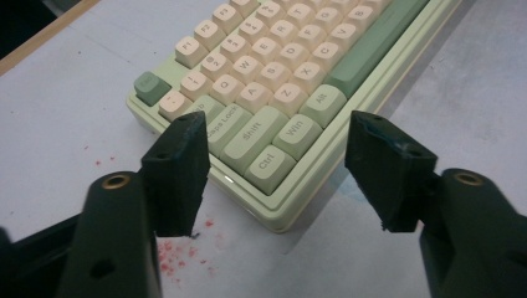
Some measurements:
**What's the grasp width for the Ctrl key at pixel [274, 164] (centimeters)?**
2.2 centimeters

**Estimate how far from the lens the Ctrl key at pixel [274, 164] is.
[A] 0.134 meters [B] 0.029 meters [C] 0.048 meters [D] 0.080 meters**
[A] 0.134 meters

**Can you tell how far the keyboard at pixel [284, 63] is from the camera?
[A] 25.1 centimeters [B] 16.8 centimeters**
[B] 16.8 centimeters

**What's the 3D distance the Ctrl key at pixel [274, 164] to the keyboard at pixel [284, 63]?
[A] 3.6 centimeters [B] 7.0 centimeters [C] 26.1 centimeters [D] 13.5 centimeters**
[B] 7.0 centimeters

